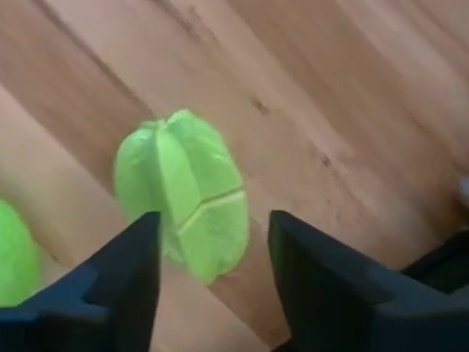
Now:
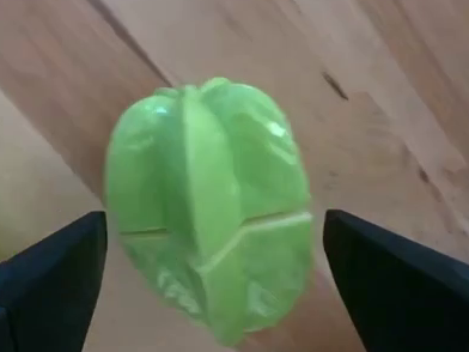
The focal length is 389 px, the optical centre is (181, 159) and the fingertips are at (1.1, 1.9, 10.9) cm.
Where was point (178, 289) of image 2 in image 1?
[169, 247]
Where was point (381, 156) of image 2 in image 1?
[295, 149]
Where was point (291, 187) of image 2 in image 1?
[230, 178]
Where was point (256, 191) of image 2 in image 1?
[208, 182]
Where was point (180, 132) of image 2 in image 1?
[155, 153]
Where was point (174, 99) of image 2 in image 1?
[151, 130]
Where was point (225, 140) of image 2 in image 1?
[184, 154]
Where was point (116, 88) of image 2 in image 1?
[114, 116]
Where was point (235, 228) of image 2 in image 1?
[196, 205]
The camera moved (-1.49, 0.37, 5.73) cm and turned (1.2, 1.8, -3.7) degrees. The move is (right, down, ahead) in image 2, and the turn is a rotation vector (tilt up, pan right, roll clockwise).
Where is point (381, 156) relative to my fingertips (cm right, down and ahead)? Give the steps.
Same point in image 1: (295, 149)
Lens distortion: small
Corrected for the turn = (295, 149) rotated by (-1.2, -1.8, 3.7) degrees = (282, 164)
Shift in x = 282 - 381 = -99 px
Pixels from centre = 282 - 181 = 101 px
Depth = (focal length * move right - pixels from centre * move ahead) / shift = (389 * (-1.49) - 101 * 5.73) / (-99) = (-579.61 - 578.73) / (-99) = -1158.34 / (-99) = 11.7 cm
Right of the camera = (x - centre x) * depth / focal length = (381 - 181) * 11.7 / 389 = 6.0 cm
Down from the camera = (y - centre y) * depth / focal length = (156 - 159) * 11.7 / 389 = -0.1 cm
Offset = (right, down, depth) - fingertips = (6.0, -0.1, 11.7) - (1.1, 1.9, 10.9) = (4.9, -2.0, 0.8) cm
Is that point where the fingertips would close? maybe
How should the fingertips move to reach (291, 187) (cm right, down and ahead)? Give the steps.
Same point in image 1: (230, 178)
Lens distortion: small
Corrected for the turn = (230, 178) rotated by (-1.2, -1.8, 3.7) degrees = (216, 189)
Shift in x = 216 - 291 = -75 px
Pixels from centre = 216 - 181 = 35 px
Depth = (focal length * move right - pixels from centre * move ahead) / shift = (389 * (-1.49) - 35 * 5.73) / (-75) = (-579.61 - 200.55) / (-75) = -780.16 / (-75) = 10.4 cm
Right of the camera = (x - centre x) * depth / focal length = (291 - 181) * 10.4 / 389 = 2.9 cm
Down from the camera = (y - centre y) * depth / focal length = (187 - 159) * 10.4 / 389 = 0.7 cm
Offset = (right, down, depth) - fingertips = (2.9, 0.7, 10.4) - (1.1, 1.9, 10.9) = (1.8, -1.2, -0.5) cm
Is that point where the fingertips would close? maybe
